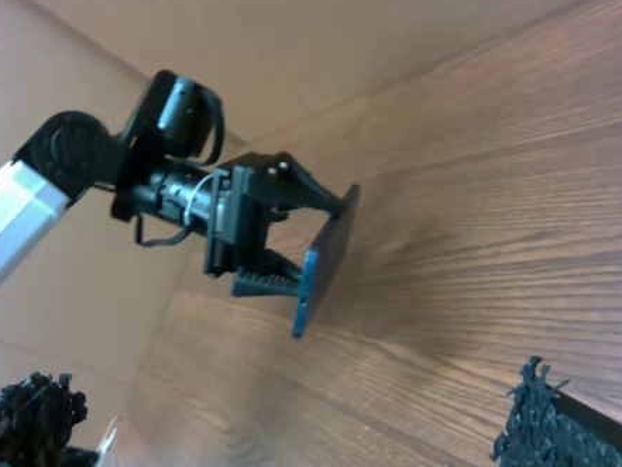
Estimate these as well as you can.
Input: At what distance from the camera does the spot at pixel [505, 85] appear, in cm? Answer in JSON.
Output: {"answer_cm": 49.8}
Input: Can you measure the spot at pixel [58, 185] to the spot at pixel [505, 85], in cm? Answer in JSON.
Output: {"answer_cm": 45.0}
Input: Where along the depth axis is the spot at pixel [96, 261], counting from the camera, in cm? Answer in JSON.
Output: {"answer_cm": 95.0}
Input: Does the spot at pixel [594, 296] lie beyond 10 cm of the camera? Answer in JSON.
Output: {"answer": true}
